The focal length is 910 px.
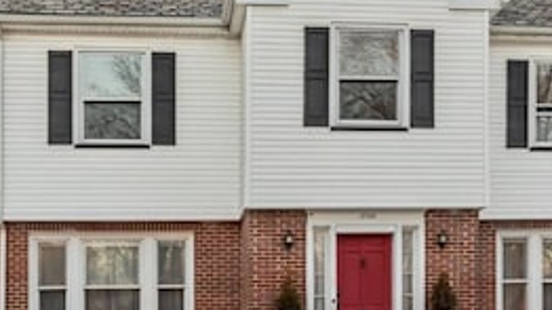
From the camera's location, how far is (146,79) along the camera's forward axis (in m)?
14.5

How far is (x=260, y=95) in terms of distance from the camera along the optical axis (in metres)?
13.6

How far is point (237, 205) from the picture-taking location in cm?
1453

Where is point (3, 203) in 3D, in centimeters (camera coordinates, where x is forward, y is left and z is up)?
(1418, 421, -75)

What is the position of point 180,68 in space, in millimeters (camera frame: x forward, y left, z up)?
(14603, 1513, 1356)

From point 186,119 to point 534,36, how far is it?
5.74m

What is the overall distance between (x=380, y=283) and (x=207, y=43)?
4.67m

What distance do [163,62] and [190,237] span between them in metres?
2.80

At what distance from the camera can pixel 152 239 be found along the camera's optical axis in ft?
47.9

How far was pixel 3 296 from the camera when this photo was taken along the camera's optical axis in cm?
1416

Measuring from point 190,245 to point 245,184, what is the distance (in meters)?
1.62

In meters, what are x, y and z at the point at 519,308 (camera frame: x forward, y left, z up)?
(14.95, -4.04, -2.55)

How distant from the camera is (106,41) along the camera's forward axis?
14.5m

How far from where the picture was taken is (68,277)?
47.4 feet

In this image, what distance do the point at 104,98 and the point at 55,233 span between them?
2256 mm

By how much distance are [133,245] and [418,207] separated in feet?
15.0

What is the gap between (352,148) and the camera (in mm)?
13738

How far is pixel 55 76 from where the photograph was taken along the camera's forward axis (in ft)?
47.2
